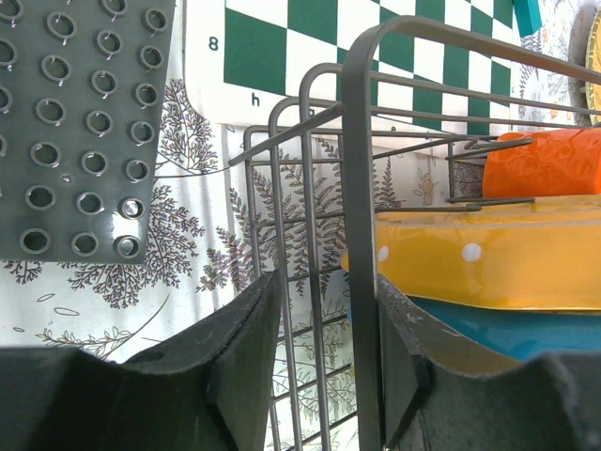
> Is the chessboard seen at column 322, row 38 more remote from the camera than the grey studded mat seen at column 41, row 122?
Yes.
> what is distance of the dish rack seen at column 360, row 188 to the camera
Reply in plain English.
Seen from the camera, the dish rack seen at column 360, row 188 lies at a depth of 11.7 centimetres.
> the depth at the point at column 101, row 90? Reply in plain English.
From the lens, the point at column 101, row 90 is about 16.6 centimetres away.
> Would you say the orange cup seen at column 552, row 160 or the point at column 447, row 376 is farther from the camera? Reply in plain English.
Comparing the orange cup seen at column 552, row 160 with the point at column 447, row 376, the object at greater depth is the orange cup seen at column 552, row 160.
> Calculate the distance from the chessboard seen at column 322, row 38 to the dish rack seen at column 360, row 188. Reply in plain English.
distance from the chessboard seen at column 322, row 38 to the dish rack seen at column 360, row 188 is roughly 15.8 centimetres
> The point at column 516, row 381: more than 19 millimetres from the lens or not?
Yes.
